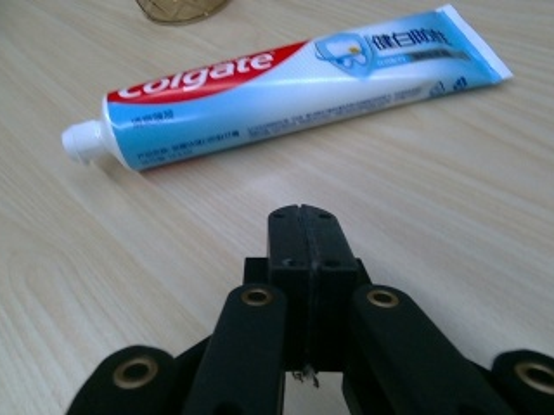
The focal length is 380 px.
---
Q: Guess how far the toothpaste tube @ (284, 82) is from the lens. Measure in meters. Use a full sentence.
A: The toothpaste tube @ (284, 82) has a depth from the camera of 0.168m.
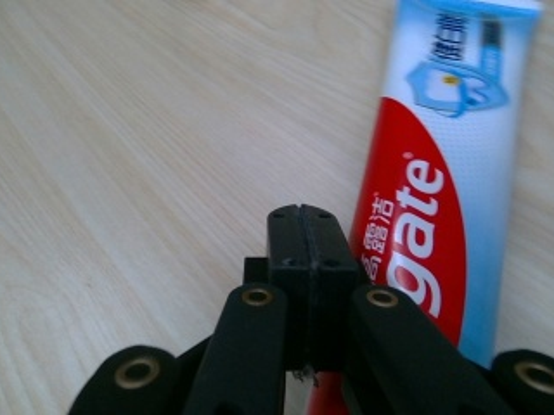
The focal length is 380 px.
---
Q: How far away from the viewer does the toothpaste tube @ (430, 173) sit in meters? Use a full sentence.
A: The z-distance from the camera to the toothpaste tube @ (430, 173) is 0.119m.
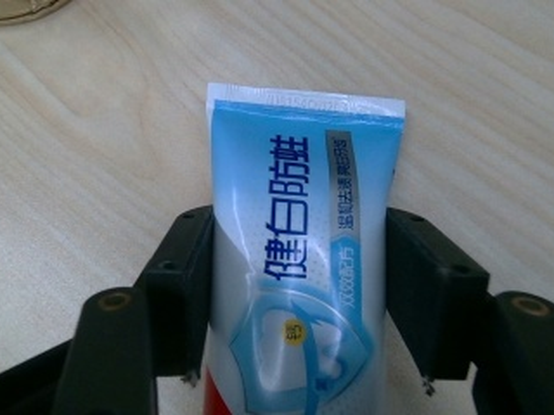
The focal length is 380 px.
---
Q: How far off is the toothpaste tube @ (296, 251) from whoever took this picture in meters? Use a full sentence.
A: The toothpaste tube @ (296, 251) sits 0.091m from the camera.
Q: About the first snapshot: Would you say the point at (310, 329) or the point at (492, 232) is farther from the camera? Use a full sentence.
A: Of the point at (310, 329) and the point at (492, 232), the camera is farther from the point at (492, 232).
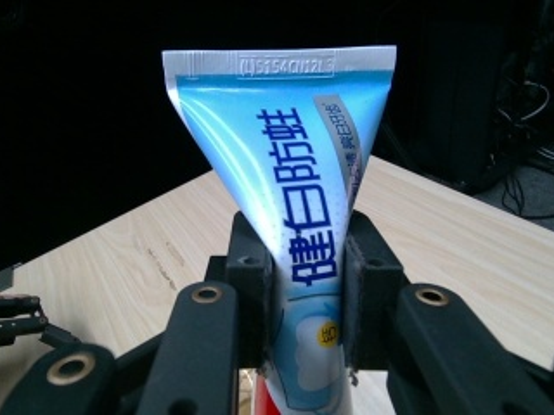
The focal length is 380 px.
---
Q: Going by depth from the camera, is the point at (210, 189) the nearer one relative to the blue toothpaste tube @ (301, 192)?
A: Nope.
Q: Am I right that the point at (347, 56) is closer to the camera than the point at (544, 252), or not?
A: Yep.
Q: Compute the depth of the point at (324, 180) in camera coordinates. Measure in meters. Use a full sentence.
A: Measured from the camera, the point at (324, 180) is 0.085m away.
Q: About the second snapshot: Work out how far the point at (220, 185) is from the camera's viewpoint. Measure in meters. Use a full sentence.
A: The point at (220, 185) lies at roughly 0.146m from the camera.
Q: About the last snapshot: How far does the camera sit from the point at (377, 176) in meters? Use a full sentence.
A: Along the camera's viewing axis, the point at (377, 176) is 0.515m out.
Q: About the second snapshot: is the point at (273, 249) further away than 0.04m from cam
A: Yep.
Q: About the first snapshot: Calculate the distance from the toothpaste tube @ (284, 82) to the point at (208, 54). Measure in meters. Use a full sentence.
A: The straight-line distance between the toothpaste tube @ (284, 82) and the point at (208, 54) is 0.085m.
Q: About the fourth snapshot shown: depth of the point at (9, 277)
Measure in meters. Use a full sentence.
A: Measured from the camera, the point at (9, 277) is 0.486m away.
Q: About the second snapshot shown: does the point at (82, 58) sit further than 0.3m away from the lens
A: Nope.
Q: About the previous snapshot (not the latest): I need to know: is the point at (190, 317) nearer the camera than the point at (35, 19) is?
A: Yep.
